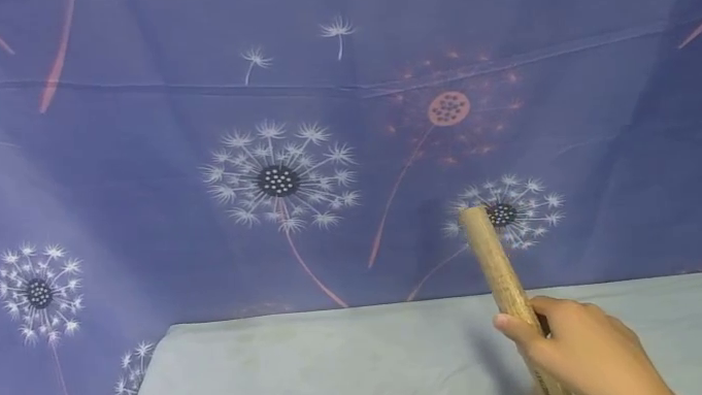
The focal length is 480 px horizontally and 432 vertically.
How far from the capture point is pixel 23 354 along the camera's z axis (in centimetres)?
47.6

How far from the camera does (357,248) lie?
62.2 centimetres

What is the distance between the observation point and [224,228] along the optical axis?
1.945ft

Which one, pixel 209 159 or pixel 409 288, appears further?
pixel 409 288

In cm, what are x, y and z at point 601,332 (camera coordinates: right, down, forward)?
(19.6, 11.7, 36.6)

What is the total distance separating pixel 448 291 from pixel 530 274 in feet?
0.384

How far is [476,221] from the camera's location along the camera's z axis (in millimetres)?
454

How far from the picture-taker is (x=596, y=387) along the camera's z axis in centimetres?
33.9

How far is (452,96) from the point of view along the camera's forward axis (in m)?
0.478

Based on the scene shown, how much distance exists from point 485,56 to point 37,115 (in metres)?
0.445

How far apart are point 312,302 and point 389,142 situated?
0.324 meters

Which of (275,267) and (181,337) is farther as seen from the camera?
(181,337)

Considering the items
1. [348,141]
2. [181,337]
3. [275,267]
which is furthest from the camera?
[181,337]

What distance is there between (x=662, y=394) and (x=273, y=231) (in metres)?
0.431

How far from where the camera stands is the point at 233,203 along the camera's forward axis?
0.564 m

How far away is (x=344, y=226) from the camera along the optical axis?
594mm

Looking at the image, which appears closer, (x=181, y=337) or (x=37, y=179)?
(x=37, y=179)

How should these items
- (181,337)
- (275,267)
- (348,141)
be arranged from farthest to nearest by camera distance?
(181,337) → (275,267) → (348,141)

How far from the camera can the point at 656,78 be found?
1.569 ft

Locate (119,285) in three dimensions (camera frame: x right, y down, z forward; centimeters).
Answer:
(-31.9, 13.4, 64.7)

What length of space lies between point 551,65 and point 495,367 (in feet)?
1.308

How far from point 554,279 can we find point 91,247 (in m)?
0.628

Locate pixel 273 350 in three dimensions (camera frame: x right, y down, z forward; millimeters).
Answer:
(-115, 250, 684)
